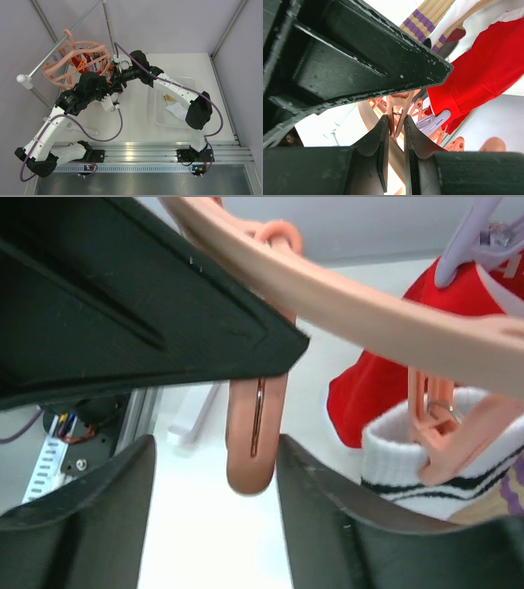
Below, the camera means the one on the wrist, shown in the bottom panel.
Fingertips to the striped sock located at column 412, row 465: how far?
roughly 3.0 inches
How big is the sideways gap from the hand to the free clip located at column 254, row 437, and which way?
right by 0.5 inches
